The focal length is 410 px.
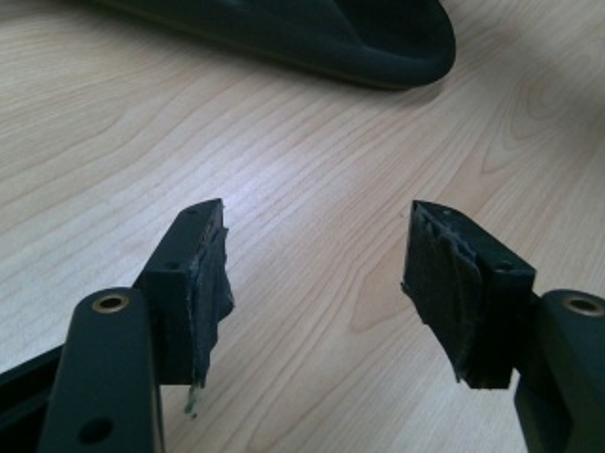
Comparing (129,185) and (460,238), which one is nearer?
(460,238)

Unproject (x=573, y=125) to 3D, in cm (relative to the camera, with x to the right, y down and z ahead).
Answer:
(18.3, -6.8, 28.8)

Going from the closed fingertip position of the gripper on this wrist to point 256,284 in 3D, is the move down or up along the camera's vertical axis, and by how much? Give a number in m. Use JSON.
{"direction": "down", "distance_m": 0.020}

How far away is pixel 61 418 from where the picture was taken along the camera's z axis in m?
0.047

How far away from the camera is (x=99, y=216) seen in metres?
0.146

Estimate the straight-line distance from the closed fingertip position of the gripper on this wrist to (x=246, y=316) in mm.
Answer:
54

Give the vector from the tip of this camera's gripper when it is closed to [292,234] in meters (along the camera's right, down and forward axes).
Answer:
(-0.007, 0.002, 0.060)

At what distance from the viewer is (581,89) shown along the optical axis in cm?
31.4

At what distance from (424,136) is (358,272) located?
3.83 inches

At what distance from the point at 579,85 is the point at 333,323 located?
285 mm

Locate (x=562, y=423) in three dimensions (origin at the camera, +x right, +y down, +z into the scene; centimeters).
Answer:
(4.0, 3.1, 6.6)

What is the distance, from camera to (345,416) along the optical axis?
14.6 centimetres

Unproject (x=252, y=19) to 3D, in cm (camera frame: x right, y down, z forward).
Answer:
(-2.3, -9.5, 18.6)

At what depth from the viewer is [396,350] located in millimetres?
165

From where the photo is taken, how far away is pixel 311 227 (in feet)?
0.580

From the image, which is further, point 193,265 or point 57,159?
point 57,159

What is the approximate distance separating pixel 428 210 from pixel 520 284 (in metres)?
0.029

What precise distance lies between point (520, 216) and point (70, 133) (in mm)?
222

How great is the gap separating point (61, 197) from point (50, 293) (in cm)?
3.6

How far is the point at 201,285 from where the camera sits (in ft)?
0.253

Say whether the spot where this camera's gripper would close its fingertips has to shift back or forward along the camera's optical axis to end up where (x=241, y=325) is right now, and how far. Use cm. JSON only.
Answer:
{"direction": "forward", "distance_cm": 3.6}

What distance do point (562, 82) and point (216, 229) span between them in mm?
318

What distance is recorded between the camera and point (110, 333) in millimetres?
61

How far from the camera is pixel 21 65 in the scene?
162 mm

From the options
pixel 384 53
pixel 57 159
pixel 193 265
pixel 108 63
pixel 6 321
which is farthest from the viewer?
pixel 384 53

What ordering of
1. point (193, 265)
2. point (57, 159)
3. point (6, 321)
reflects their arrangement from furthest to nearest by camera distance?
point (57, 159)
point (6, 321)
point (193, 265)

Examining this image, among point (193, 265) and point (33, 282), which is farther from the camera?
point (33, 282)
